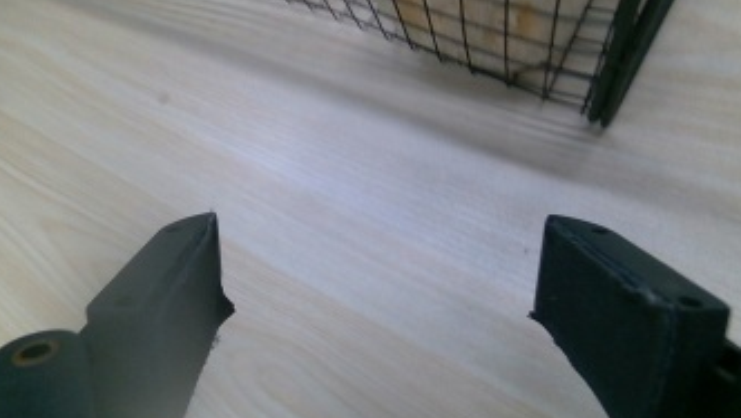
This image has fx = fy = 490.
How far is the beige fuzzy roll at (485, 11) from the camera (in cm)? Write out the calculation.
Real size: about 7.7 cm
Opposite edges: (380, 11), (583, 11)
Size in the image = 583 - 380 = 203 px
Depth = focal length * real size / size in the image = 490 * 7.7 / 203 = 18.6 cm
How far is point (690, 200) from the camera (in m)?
0.14
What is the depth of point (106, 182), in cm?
22.6
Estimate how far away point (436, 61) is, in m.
0.19
